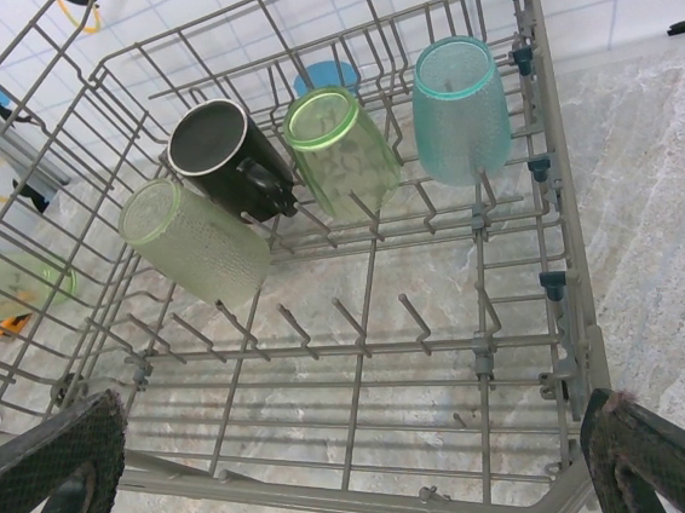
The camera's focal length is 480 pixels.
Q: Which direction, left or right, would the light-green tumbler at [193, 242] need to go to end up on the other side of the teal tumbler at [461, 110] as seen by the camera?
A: right
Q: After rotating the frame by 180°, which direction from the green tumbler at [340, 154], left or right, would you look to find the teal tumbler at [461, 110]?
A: left
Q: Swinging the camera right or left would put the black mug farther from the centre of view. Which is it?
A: right
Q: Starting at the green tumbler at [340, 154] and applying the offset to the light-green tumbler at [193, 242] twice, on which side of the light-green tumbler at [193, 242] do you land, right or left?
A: left
